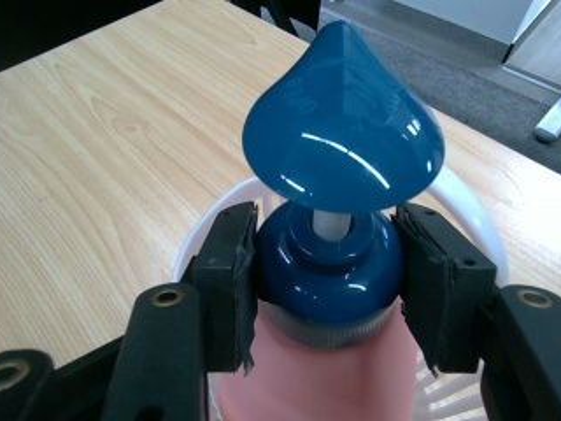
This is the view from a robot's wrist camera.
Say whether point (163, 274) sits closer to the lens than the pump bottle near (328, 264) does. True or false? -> False.
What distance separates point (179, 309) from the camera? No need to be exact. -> The camera is separated from point (179, 309) by 7 cm.
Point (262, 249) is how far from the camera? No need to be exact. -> The range from the camera to point (262, 249) is 9 cm.
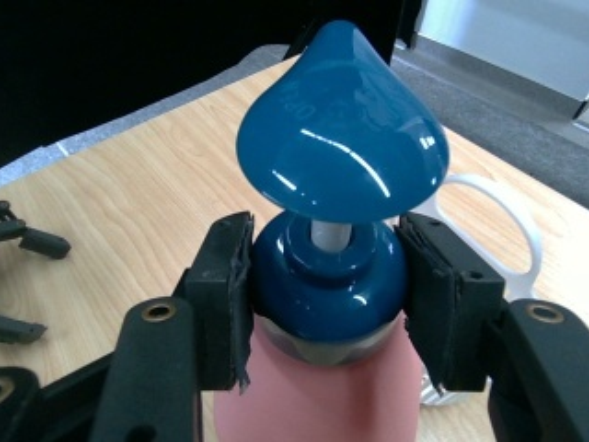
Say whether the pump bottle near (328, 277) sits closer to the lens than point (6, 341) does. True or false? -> True.
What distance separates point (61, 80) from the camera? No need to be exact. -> The camera is separated from point (61, 80) by 115 cm.
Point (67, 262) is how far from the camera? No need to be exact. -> The range from the camera to point (67, 262) is 39 cm.
